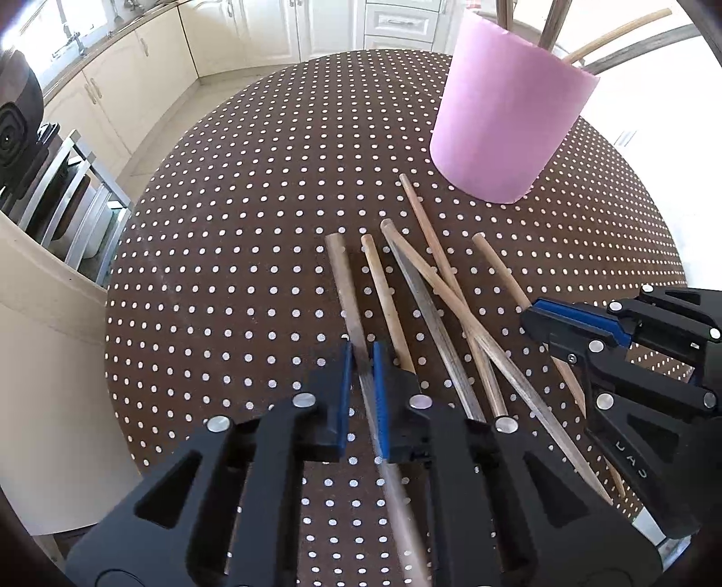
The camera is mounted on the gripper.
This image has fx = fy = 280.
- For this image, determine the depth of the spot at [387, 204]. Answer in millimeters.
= 157
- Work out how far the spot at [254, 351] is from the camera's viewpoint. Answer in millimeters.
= 123
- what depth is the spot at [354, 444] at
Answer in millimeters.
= 108
